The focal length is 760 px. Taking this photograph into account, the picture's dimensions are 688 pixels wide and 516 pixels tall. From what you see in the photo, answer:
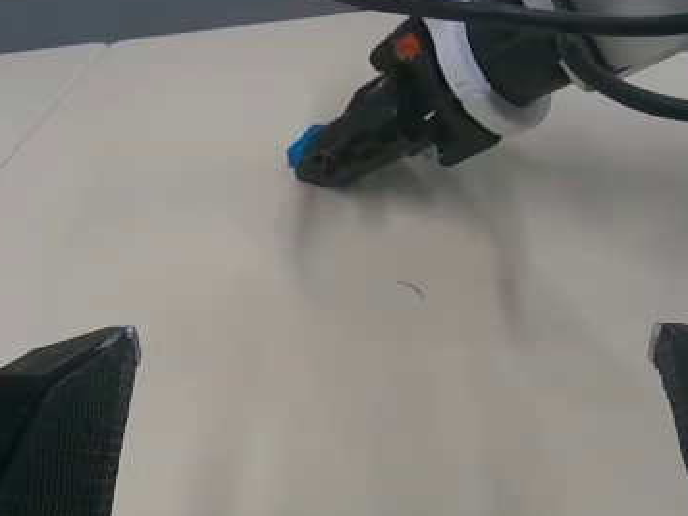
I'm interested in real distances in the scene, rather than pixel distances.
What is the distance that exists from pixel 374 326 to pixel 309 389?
1.63 inches

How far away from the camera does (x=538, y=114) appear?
0.323m

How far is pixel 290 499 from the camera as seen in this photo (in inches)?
9.77

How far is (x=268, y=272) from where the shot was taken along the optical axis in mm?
353

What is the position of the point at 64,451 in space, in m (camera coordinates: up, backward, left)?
(-0.020, -0.077, 0.029)

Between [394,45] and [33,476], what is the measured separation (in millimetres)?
281

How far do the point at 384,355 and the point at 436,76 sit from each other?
0.380 ft

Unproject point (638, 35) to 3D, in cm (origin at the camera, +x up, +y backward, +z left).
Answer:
(7.1, -24.5, -9.4)

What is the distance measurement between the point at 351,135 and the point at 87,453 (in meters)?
0.284

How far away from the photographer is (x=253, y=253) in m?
0.367

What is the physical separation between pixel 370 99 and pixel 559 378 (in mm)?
149

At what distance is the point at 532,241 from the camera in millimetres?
339

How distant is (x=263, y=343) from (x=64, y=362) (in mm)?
234

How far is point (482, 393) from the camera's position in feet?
0.902

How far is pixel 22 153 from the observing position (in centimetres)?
50.9

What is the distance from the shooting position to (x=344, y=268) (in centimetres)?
34.7

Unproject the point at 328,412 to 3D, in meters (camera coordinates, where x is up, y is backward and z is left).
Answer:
(-0.057, -0.277, 0.006)

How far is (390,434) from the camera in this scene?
0.266 m
